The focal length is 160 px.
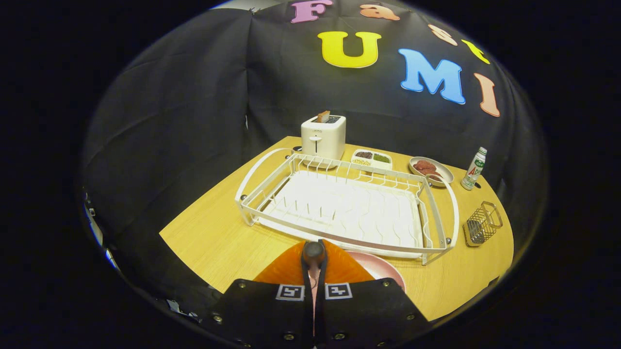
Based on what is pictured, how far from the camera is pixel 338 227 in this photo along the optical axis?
0.310 metres

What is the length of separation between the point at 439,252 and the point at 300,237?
10.07 inches

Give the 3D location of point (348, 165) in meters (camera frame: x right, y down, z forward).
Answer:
(0.090, -0.048, 0.421)

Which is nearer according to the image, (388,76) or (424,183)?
(424,183)

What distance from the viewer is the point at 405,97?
565mm

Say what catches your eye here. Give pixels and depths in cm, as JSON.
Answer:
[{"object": "desk", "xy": [213, 242], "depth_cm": 25.2}, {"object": "white dish rack", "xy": [347, 206], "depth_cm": 36.5}]

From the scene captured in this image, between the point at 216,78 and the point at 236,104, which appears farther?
the point at 236,104

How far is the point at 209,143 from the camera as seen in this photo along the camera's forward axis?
698 millimetres

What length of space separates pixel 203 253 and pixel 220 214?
13.5 cm

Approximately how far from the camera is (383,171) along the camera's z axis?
402 millimetres

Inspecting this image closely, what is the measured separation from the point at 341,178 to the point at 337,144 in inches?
4.94

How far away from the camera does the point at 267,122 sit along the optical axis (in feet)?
2.837

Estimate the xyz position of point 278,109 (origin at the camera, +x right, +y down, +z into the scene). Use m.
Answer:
(-0.206, -0.462, 0.801)

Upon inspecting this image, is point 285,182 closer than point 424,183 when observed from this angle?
No

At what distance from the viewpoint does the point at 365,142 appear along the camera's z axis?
0.763 m

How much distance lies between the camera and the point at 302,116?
78.6cm

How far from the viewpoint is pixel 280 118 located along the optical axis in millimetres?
832

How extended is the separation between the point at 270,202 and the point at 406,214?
33.3 cm
